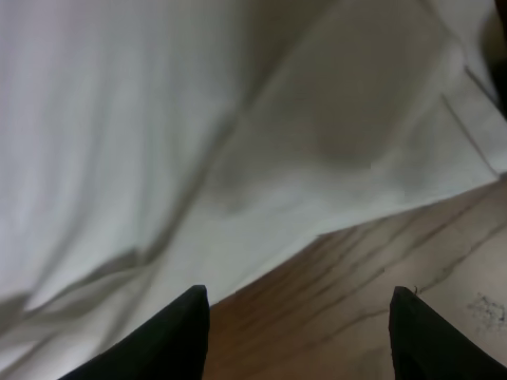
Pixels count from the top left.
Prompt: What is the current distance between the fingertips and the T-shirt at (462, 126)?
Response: 8.3 centimeters

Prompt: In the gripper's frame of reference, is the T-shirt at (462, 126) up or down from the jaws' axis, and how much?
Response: up: 4.2 centimeters

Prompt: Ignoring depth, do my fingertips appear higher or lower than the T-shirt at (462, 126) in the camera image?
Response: lower

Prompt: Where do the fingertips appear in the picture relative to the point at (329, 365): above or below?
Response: above

